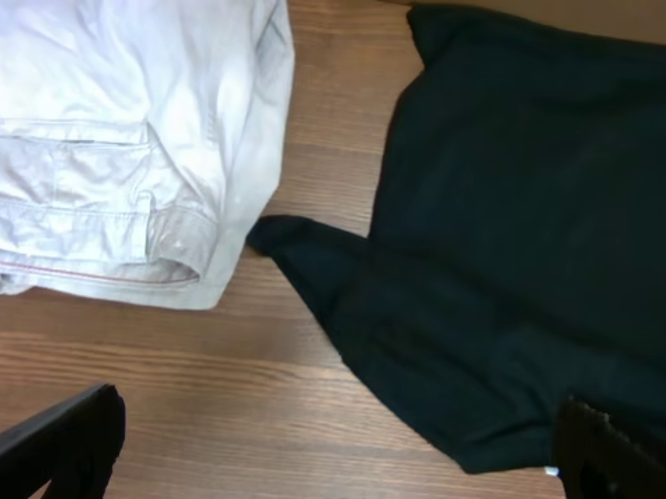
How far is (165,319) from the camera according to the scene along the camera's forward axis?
419mm

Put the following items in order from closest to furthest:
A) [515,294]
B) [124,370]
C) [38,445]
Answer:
[38,445] → [124,370] → [515,294]

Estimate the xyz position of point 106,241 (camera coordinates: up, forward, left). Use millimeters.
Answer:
(6, 335, 167)

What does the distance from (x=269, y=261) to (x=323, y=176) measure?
0.323 ft

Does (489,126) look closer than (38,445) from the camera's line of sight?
No

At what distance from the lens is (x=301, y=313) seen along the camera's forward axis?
0.431 meters

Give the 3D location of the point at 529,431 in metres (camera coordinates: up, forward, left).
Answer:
(-0.178, 0.434, -0.192)

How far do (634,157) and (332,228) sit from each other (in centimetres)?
33.7

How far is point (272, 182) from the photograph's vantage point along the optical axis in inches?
14.82

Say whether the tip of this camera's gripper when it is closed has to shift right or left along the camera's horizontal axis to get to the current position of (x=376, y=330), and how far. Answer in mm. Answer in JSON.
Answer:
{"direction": "right", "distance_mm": 41}

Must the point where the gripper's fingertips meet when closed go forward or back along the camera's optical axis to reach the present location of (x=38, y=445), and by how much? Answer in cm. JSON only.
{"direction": "back", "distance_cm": 2.5}

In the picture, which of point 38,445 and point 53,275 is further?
point 53,275

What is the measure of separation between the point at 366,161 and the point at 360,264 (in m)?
0.103

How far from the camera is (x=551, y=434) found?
43.5 centimetres

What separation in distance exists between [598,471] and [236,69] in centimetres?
35.5

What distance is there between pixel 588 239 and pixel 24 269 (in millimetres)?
506

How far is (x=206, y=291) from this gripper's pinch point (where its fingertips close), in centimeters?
31.1

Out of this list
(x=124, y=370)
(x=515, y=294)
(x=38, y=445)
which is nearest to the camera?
(x=38, y=445)

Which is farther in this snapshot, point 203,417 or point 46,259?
point 203,417

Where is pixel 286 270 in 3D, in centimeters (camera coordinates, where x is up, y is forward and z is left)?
(-2.0, 42.7, 4.4)

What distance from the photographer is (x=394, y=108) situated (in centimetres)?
45.9

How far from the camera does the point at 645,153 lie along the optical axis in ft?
1.559

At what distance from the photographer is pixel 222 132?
0.352 m

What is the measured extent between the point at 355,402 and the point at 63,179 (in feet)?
1.021

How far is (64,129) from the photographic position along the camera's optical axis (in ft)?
1.144

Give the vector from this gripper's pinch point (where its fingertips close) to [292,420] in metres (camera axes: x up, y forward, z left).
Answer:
(-0.126, 0.324, 0.039)

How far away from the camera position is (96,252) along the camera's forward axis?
1.089 ft
